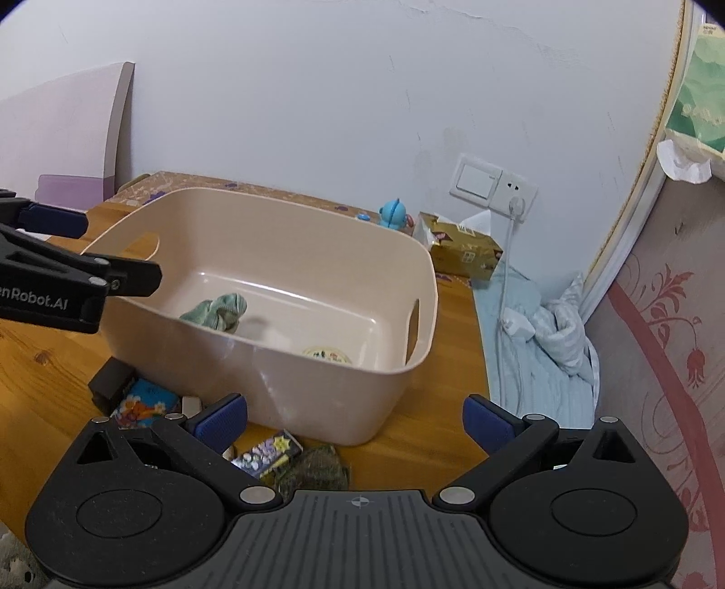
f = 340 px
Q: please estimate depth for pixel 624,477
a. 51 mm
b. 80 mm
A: a
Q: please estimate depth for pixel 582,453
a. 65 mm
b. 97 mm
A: a
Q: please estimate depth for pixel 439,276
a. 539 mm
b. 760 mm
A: a
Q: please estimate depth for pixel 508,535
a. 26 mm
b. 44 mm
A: b
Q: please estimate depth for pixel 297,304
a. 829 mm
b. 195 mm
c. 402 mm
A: c
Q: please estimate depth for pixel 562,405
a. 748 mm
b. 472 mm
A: b
